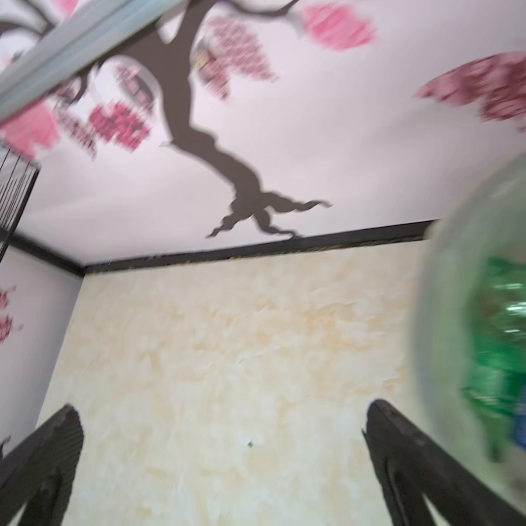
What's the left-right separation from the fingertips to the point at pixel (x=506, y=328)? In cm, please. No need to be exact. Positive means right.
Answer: 20
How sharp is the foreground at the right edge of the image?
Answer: Noticeably blurred and out of focus.
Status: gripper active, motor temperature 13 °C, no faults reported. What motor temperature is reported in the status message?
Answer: 13 °C
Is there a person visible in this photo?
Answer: No, there is no person visible in the photo.
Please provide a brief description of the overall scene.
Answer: The view shows a pale, mottled cream floor meeting a light wall decorated with a dark tree and pink blossoms or leaves, with a dark strip along the base. Two dark gripper fingers appear at the bottom, and a blurred, pale translucent container or bag with green items inside is at the right. Part of a dark wire structure is visible at the left edge.
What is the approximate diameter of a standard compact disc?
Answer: About 12 centimetres.
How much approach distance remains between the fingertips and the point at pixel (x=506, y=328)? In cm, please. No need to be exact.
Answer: 10
